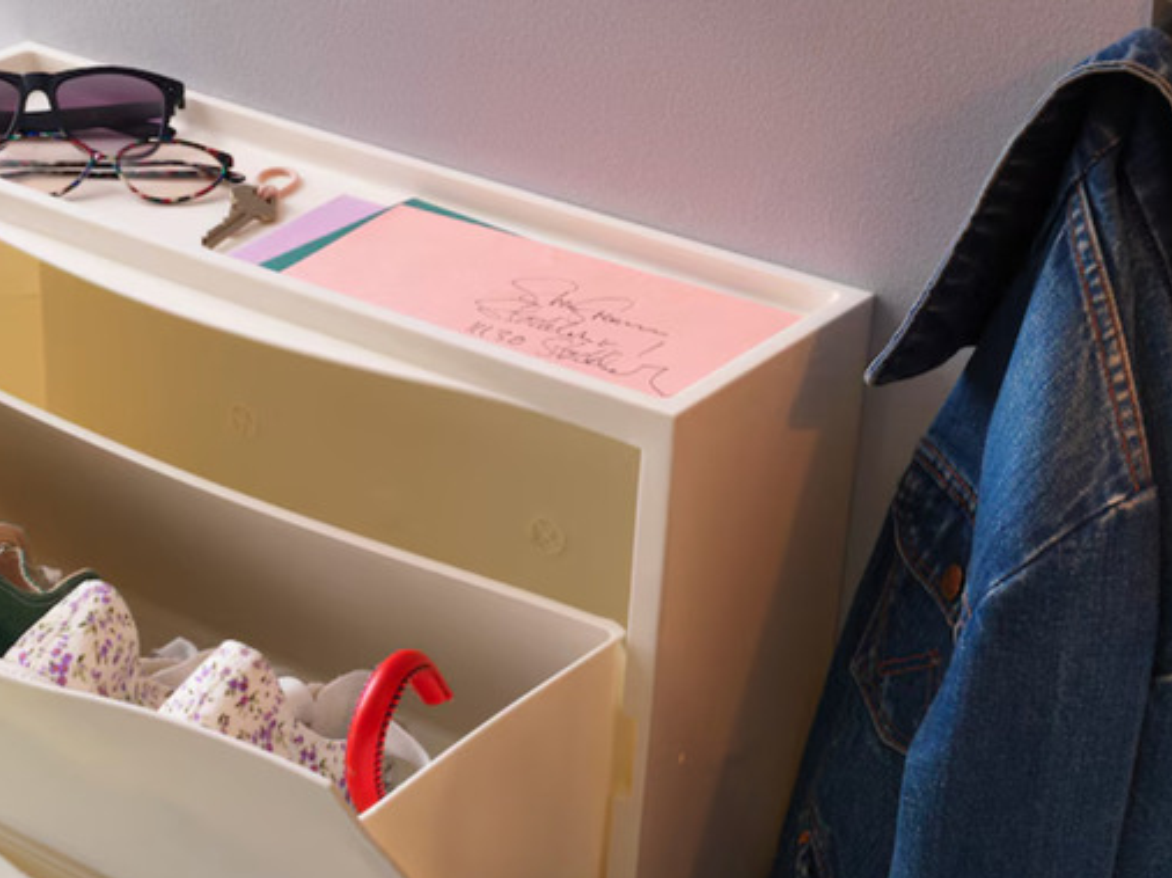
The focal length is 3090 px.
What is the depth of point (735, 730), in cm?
143.0
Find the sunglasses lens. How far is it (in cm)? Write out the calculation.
Location: (110, 105)
Endpoints: (52, 100), (163, 112)
Apparent span = √((163 − 52)² + (112 − 100)²) = 112 px
Physical span ≈ 5.6 cm
Distance = focal length × physical span ÷ apparent span = 3090 × 5.6 ÷ 112 = 154.5 cm
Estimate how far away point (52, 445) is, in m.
1.51
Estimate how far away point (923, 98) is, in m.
1.33
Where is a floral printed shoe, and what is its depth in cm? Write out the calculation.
Location: (293, 719)
Endpoints: (184, 682), (427, 761)
Apparent span = √((427 − 184)² + (761 − 682)²) = 256 px
Physical span ≈ 11.0 cm
Distance = focal length × physical span ÷ apparent span = 3090 × 11.0 ÷ 256 = 132.8 cm
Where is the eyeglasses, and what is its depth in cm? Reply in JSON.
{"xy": [5, 112], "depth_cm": 155.9}
